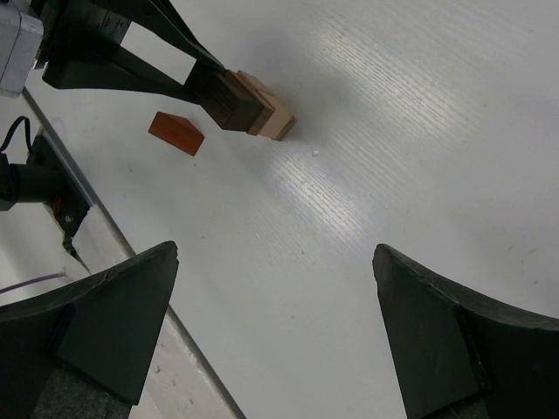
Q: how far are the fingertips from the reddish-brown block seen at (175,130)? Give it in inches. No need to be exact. 12 in
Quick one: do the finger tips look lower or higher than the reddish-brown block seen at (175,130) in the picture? lower
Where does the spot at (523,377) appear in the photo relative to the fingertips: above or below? below
